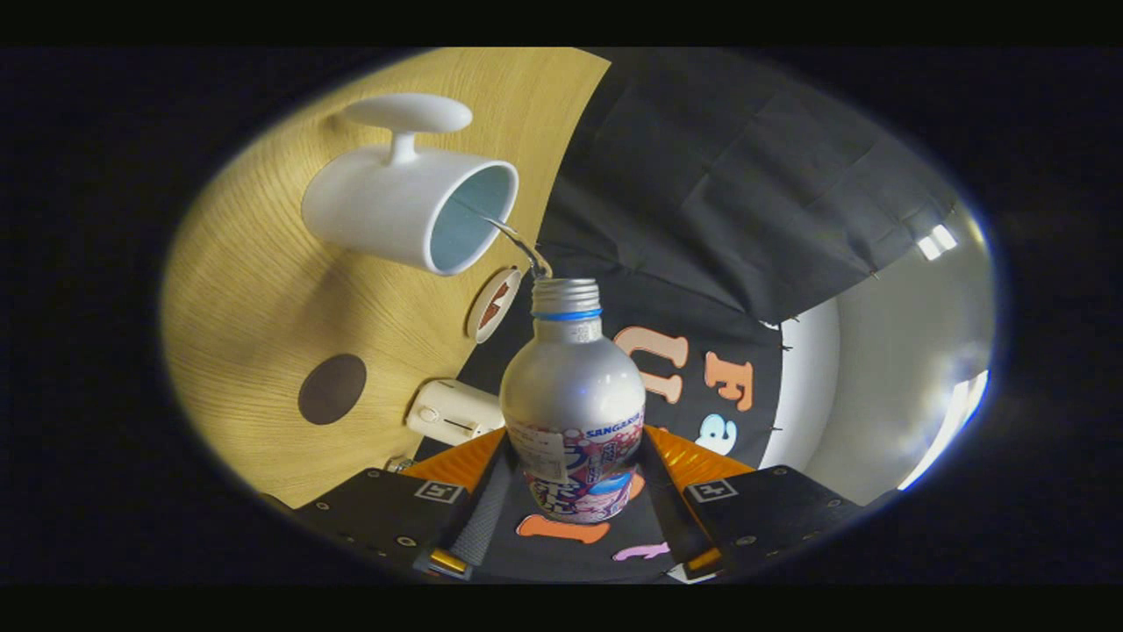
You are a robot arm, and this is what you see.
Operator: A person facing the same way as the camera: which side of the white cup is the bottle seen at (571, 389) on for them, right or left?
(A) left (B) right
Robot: B
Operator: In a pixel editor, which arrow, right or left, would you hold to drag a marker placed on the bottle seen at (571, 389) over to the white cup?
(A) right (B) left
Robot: B
